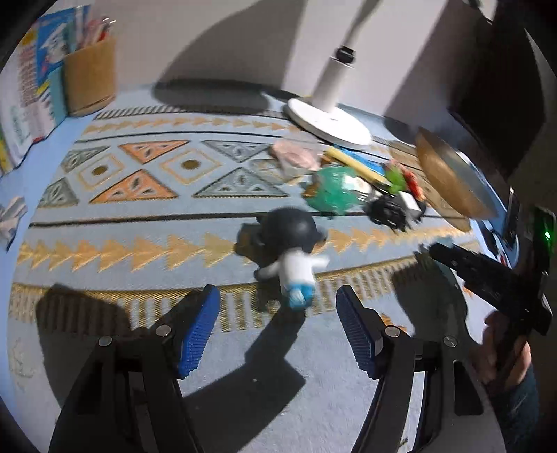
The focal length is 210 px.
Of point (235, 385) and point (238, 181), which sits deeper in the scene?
Point (238, 181).
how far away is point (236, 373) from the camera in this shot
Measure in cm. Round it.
About 10cm.
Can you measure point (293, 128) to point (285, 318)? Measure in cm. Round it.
About 26cm.
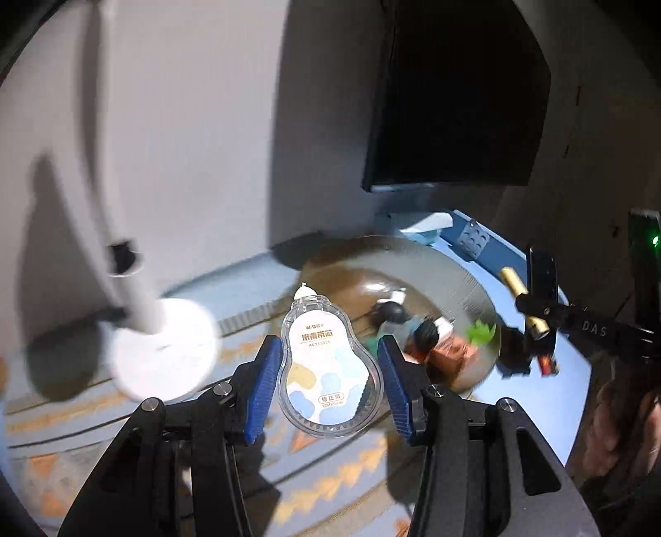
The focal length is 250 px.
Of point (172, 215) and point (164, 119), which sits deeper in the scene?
Point (172, 215).
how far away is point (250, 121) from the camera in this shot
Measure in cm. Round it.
About 26cm.
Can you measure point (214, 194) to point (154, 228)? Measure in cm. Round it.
About 9cm.
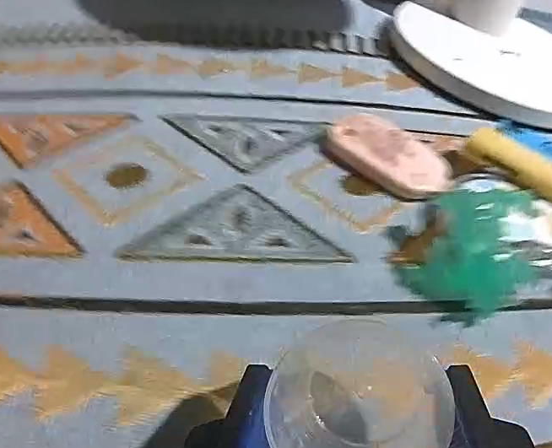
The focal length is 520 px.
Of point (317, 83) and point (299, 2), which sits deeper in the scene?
Point (299, 2).
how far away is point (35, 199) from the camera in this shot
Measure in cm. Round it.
About 20cm.
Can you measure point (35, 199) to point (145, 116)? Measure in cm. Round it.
About 7cm.
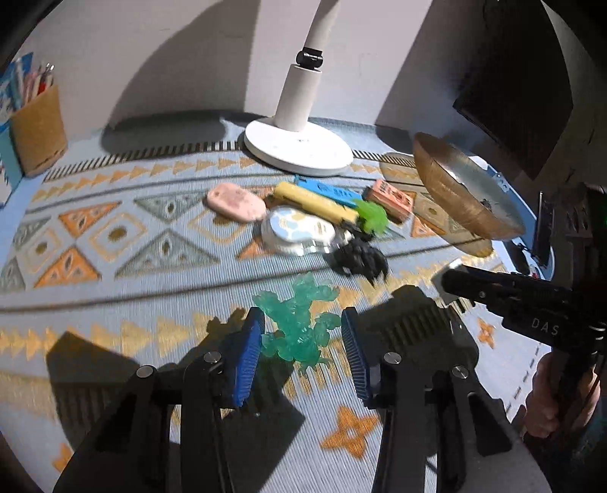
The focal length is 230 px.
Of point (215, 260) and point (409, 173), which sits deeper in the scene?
Point (409, 173).
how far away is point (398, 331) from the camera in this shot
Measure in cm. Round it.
About 17cm.
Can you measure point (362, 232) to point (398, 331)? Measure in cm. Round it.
About 10cm.
